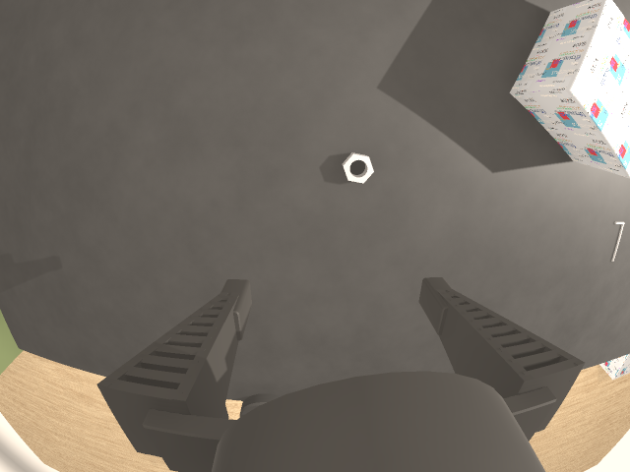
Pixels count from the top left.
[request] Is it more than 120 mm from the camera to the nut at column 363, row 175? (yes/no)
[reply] yes
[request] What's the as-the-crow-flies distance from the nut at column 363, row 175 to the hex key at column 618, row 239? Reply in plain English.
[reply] Around 423 mm.
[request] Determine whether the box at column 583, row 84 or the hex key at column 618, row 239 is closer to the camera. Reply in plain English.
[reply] The box sits closer.
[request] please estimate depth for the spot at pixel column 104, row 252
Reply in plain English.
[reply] Depth: 335 mm.
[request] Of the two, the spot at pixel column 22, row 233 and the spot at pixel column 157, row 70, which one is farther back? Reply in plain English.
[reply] My answer is the spot at pixel column 22, row 233.
